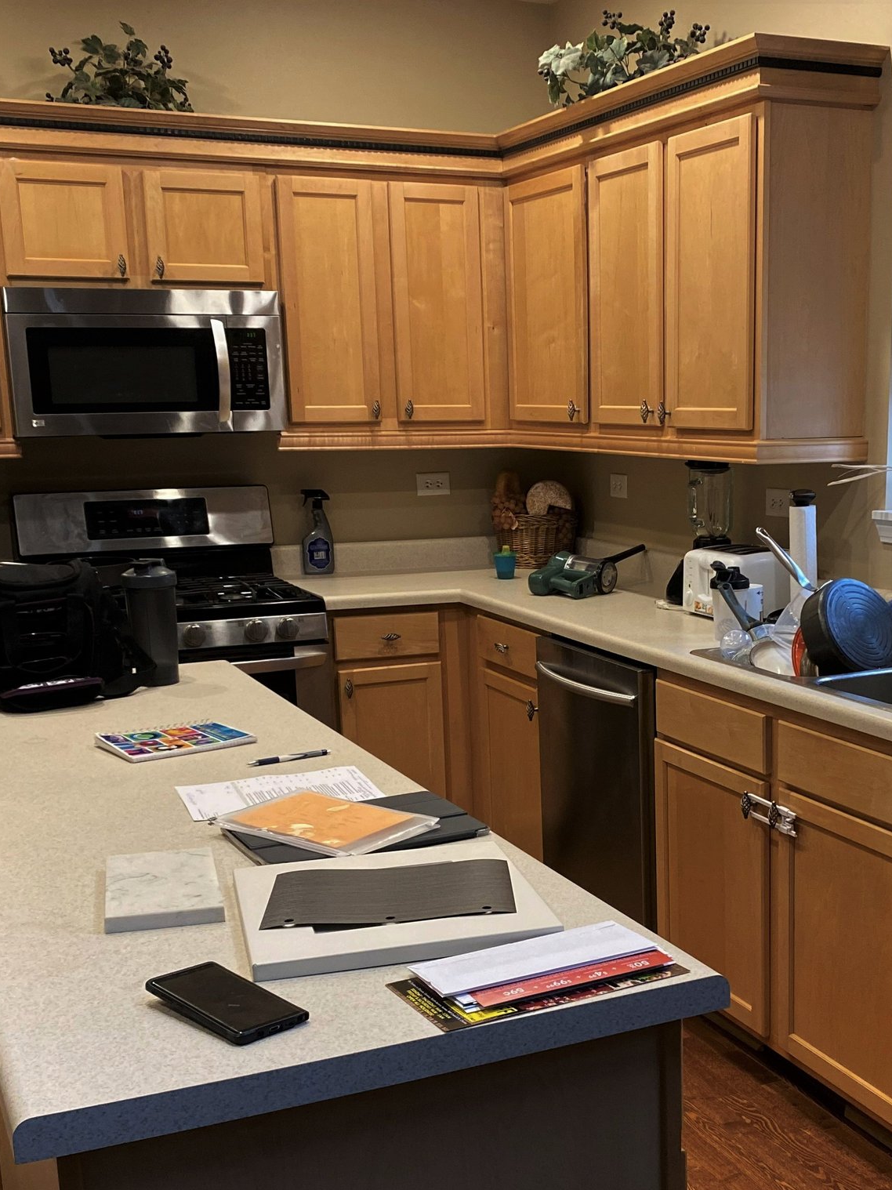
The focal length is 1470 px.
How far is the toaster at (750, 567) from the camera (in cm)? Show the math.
Edges: (682, 581), (788, 580)
Physical size ≈ 27.1 cm
Apparent size = √((788 − 682)² + (581 − 580)²) = 106 px
Depth = focal length × physical size ÷ apparent size = 1470 × 27.1 ÷ 106 = 375.8 cm
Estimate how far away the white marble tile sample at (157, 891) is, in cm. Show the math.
Edges: (104, 897), (220, 885)
Physical size ≈ 13.5 cm
Apparent size = √((220 − 104)² + (897 − 885)²) = 117 px
Depth = focal length × physical size ÷ apparent size = 1470 × 13.5 ÷ 117 = 169.6 cm
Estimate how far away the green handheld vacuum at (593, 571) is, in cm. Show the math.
Edges: (530, 589), (645, 546)
Physical size ≈ 37.3 cm
Apparent size = √((645 − 530)² + (589 − 546)²) = 123 px
Depth = focal length × physical size ÷ apparent size = 1470 × 37.3 ÷ 123 = 445.8 cm
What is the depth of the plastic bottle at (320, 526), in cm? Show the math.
Edges: (316, 488), (318, 573)
Physical size ≈ 28.5 cm
Apparent size = √((318 − 316)² + (573 − 488)²) = 85 px
Depth = focal length × physical size ÷ apparent size = 1470 × 28.5 ÷ 85 = 492.9 cm
